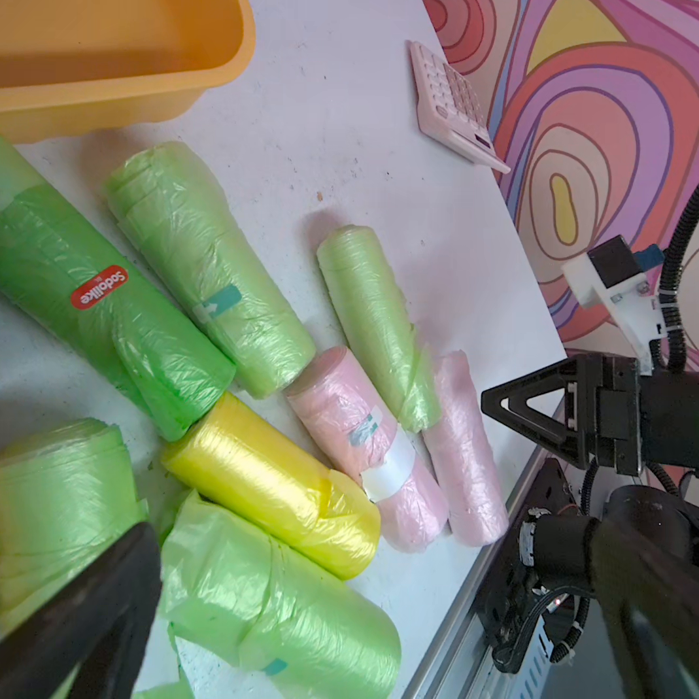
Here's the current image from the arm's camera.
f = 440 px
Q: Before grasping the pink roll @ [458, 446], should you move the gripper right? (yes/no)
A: Yes
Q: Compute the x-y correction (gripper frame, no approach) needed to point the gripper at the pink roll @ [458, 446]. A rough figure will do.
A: 3 inches right, 7 inches down
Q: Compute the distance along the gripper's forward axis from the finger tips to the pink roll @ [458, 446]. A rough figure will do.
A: 8 inches
